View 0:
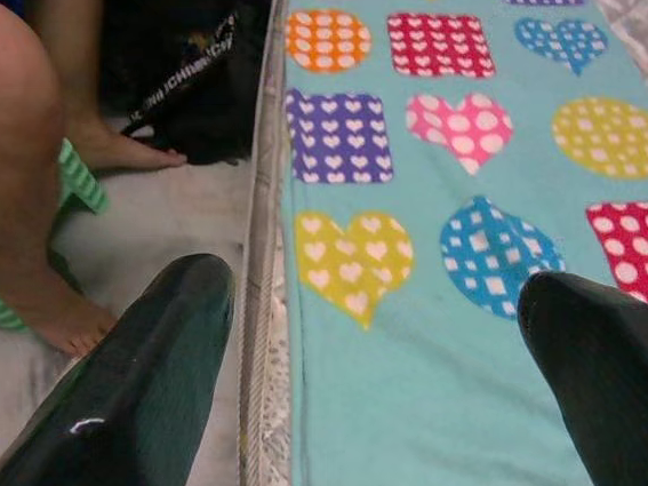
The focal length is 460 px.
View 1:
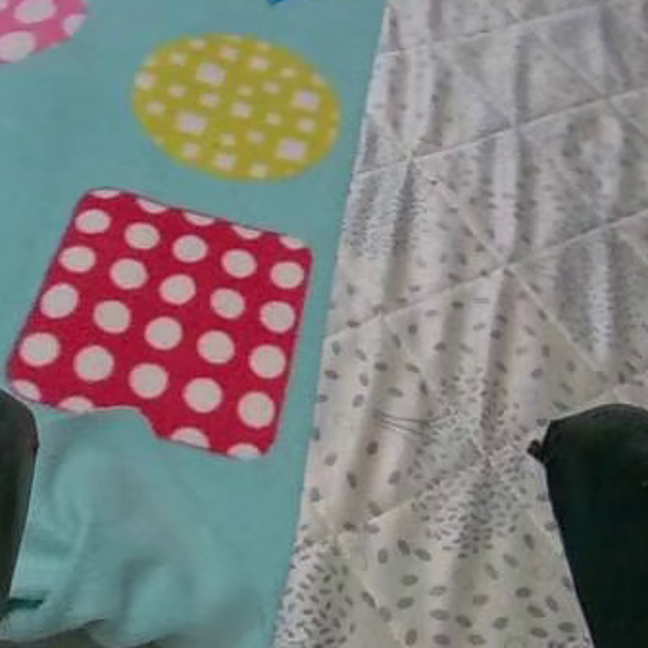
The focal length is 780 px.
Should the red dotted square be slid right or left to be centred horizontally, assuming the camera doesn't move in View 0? left
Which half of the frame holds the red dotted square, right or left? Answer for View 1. left
